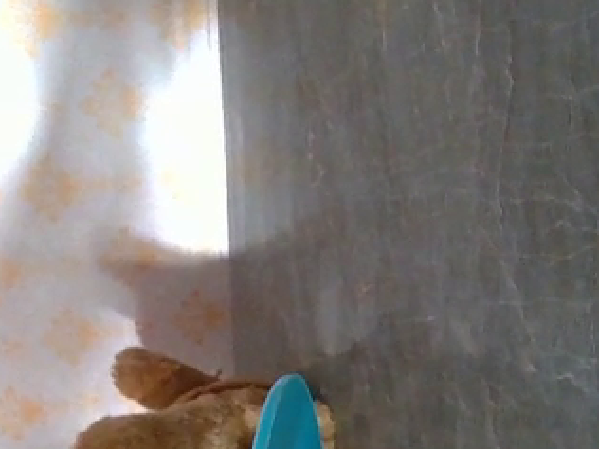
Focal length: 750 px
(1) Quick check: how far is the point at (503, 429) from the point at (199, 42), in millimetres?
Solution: 458 mm.
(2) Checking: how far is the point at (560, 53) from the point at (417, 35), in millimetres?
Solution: 96 mm.
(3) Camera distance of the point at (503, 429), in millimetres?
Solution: 309 mm.
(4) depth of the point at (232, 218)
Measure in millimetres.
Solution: 696 mm.
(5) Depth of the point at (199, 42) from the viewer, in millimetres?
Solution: 658 mm.
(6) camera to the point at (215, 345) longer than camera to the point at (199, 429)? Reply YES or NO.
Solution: YES.
